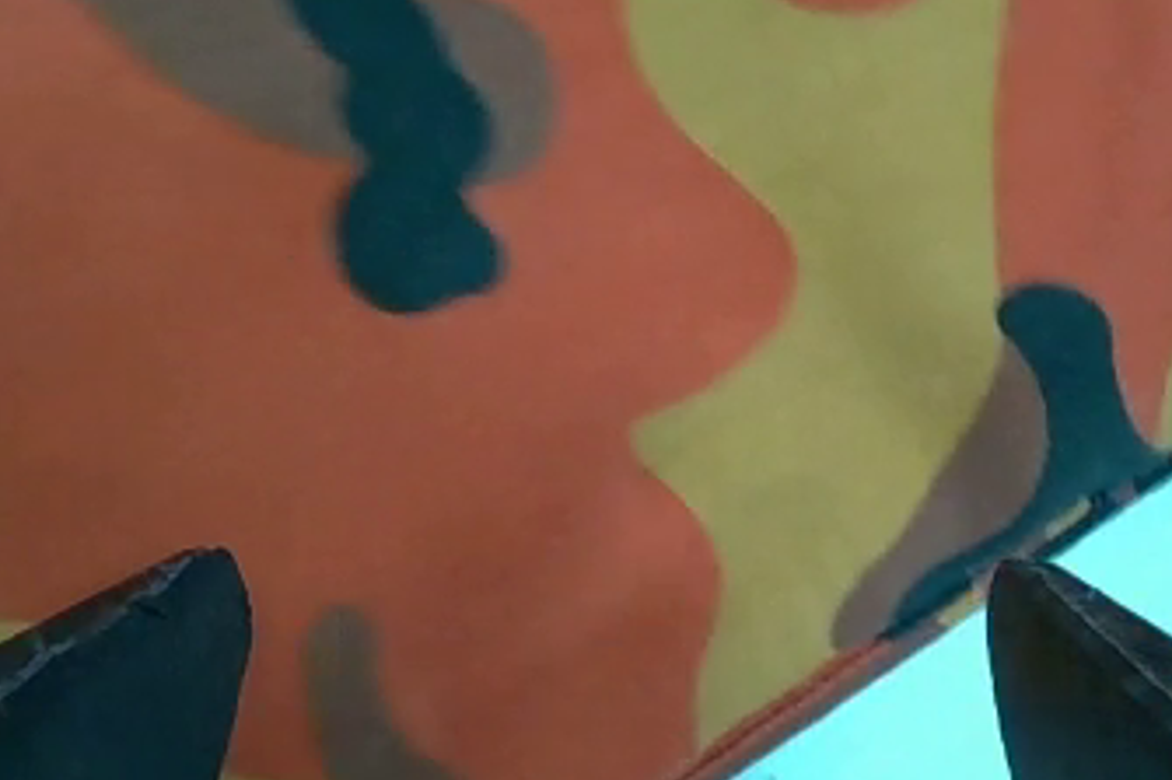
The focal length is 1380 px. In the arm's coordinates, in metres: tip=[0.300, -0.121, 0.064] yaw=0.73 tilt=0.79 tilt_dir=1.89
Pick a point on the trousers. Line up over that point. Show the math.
Trousers: pixel (96, 180)
Spot straight below the gripper: (507, 508)
Gap right in the picture ≈ -0.050 m
Gap up in the picture ≈ 0.045 m
Picture right, in the arm's axes = (cos(yaw), sin(yaw)) = (cos(0.73), sin(0.73)) = (0.745, 0.667)
Picture up, in the arm's axes = (-sin(yaw), cos(yaw)) = (-0.667, 0.745)
Move = gap right · picture right + gap up · picture up = -0.050 · (0.745, 0.667) + 0.045 · (-0.667, 0.745) = (-0.067, 0.000) m
New position = tip + move = (0.300, -0.121) + (-0.067, 0.000) = (0.233, -0.121) m
Distance to move = √((-0.067)² + 0.000²) = 0.067 m
Lined up before the move (within 0.02 m)? 0.067 ≥ 0.02, so no
